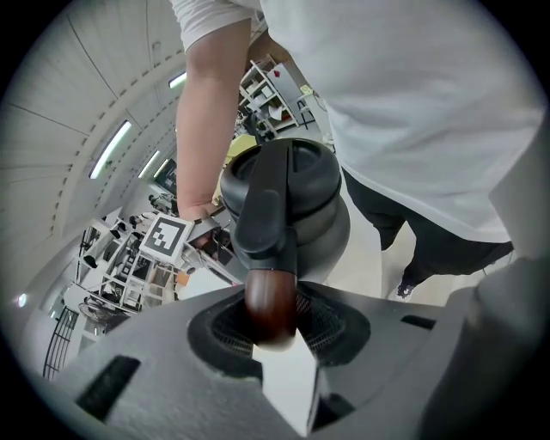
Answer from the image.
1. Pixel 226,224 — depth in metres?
0.217 m
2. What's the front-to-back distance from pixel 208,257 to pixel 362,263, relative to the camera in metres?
0.031 m
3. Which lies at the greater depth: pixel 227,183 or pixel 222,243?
Pixel 222,243
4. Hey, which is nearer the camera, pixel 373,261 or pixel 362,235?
Pixel 373,261
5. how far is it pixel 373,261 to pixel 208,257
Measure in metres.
0.268 m
